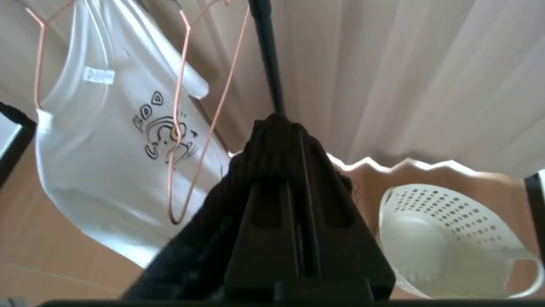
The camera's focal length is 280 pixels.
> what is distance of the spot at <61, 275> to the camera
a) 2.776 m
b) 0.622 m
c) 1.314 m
c
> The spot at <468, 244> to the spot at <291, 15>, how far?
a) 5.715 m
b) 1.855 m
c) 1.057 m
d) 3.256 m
c
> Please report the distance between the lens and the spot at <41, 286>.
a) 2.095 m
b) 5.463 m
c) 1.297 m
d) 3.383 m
c
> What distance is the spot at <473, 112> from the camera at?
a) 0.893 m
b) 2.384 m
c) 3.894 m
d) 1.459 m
a
